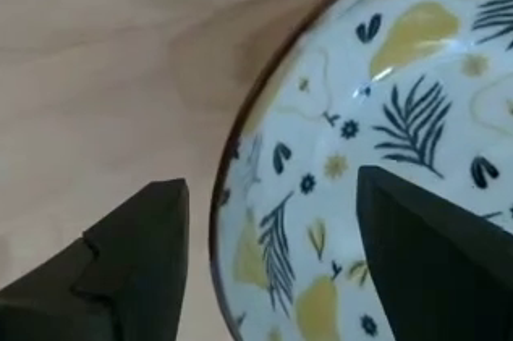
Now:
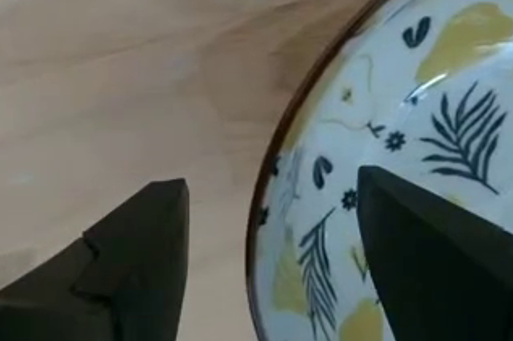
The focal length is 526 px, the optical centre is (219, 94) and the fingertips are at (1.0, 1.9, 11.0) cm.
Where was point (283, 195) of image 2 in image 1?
[243, 178]
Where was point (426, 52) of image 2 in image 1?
[378, 46]
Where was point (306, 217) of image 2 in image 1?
[266, 199]
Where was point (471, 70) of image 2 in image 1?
[419, 63]
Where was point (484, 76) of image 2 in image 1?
[431, 69]
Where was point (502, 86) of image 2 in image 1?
[447, 78]
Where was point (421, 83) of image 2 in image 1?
[373, 75]
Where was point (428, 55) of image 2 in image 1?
[379, 49]
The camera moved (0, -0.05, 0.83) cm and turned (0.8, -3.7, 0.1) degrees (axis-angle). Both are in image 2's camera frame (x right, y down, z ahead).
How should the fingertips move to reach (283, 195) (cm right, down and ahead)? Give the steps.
In image 1: (243, 178)
Lens distortion: small
With the camera's turn undone = (243, 178) rotated by (-0.8, 3.7, -0.1) degrees = (277, 186)
Shift in y = 186 − 195 = -9 px, too small to triangulate
Depth by eye ≈ 10.7 cm
Right of the camera = (x − centre x) × depth / focal length = (283 − 219) × 10.7 / 526 = 1.3 cm
Down from the camera = (y − centre y) × depth / focal length = (195 − 94) × 10.7 / 526 = 2.1 cm
From the fingertips = (right, down, depth) − fingertips = (1.3, 2.1, 10.7) − (1.0, 1.9, 11.0) = (0.3, 0.2, -0.3) cm
Between the fingers? yes
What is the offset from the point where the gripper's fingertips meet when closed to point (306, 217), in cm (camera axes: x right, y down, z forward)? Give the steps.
In image 1: (266, 199)
Lens distortion: small
With the camera's turn undone = (266, 199) rotated by (-0.8, 3.7, -0.1) degrees = (301, 207)
Shift in y = 207 − 217 = -10 px
Pixels from centre = 207 − 94 = 113 px
Depth = (focal length × move down − pixels from centre × move ahead) / shift = (526 × (-0.05) − 113 × 0.83) / (-10) = (-26.3 − 93.79) / (-10) = -120.09 / (-10) = 12.0 cm
Right of the camera = (x − centre x) × depth / focal length = (306 − 219) × 12.0 / 526 = 2.0 cm
Down from the camera = (y − centre y) × depth / focal length = (217 − 94) × 12.0 / 526 = 2.8 cm
From the fingertips = (right, down, depth) − fingertips = (2.0, 2.8, 12.0) − (1.0, 1.9, 11.0) = (1.0, 0.9, 1.0) cm
Between the fingers? maybe
